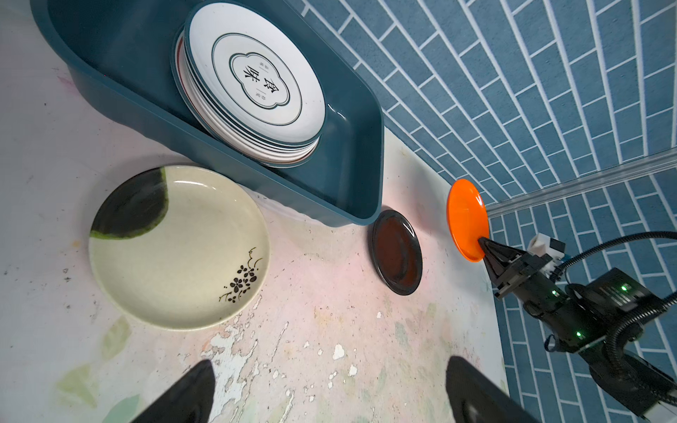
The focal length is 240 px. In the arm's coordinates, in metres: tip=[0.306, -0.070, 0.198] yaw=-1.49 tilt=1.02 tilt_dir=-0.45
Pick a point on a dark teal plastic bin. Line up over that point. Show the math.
Dark teal plastic bin: pixel (111, 38)
Going straight down, the gripper lands at: (201, 345)
Error right in the image ≈ -0.129 m
Error up in the image ≈ 0.268 m
Image right, in the arm's axes = (cos(yaw), sin(yaw)) = (cos(-1.49), sin(-1.49)) = (0.081, -0.997)
Image up, in the arm's axes = (-sin(yaw), cos(yaw)) = (0.997, 0.081)
Move = error right · image right + error up · image up = -0.129 · (0.081, -0.997) + 0.268 · (0.997, 0.081) = (0.257, 0.150) m
Goal = tip + move = (0.306, -0.070) + (0.257, 0.150) = (0.563, 0.080) m
Distance to move = √(0.257² + 0.150²) = 0.298 m
Lined up already (within 0.02 m)? 0.298 ≥ 0.02, so no
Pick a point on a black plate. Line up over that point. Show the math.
Black plate: pixel (393, 241)
Going straight down, the gripper lands at: (201, 345)
Error right in the image ≈ 0.307 m
Error up in the image ≈ 0.155 m
Image right, in the arm's axes = (cos(yaw), sin(yaw)) = (cos(-1.49), sin(-1.49)) = (0.081, -0.997)
Image up, in the arm's axes = (-sin(yaw), cos(yaw)) = (0.997, 0.081)
Move = error right · image right + error up · image up = 0.307 · (0.081, -0.997) + 0.155 · (0.997, 0.081) = (0.179, -0.294) m
Goal = tip + move = (0.306, -0.070) + (0.179, -0.294) = (0.485, -0.364) m
Distance to move = √(0.179² + (-0.294)²) = 0.344 m
Lined up already (within 0.02 m)? 0.344 ≥ 0.02, so no
